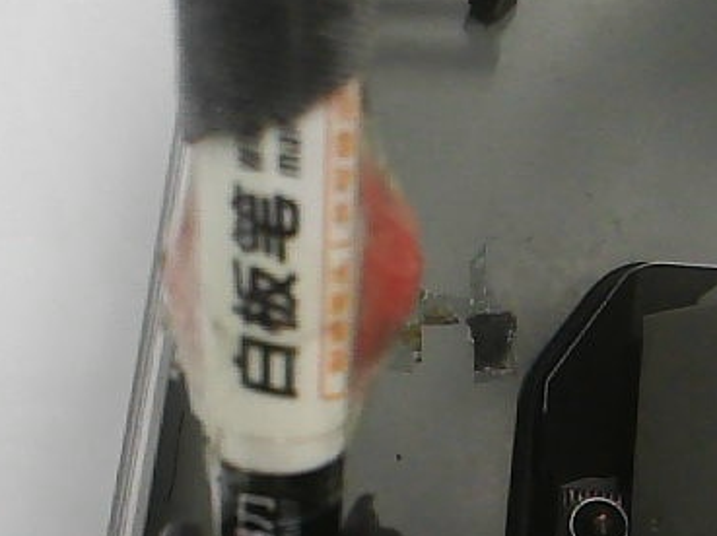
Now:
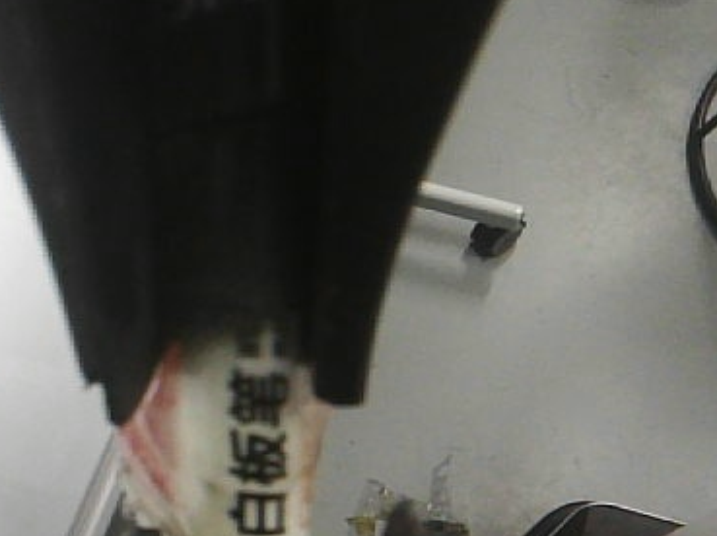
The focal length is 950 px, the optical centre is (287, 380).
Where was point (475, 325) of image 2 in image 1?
[488, 100]
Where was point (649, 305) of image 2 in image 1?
[671, 38]
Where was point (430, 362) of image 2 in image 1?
[447, 150]
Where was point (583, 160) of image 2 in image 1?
out of view
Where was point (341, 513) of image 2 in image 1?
hidden
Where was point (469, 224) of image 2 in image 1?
out of view
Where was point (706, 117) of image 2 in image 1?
out of view
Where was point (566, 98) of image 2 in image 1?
out of view
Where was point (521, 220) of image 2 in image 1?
out of view
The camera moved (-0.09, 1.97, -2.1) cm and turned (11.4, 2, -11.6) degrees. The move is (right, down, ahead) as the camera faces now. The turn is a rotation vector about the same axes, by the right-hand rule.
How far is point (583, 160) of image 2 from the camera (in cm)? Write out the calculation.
In image 1: out of view, so can't triangulate
Depth by eye ≈ 134.7 cm
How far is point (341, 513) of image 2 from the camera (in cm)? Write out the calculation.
In image 1: hidden, so can't triangulate
Depth by eye ≈ 114.0 cm
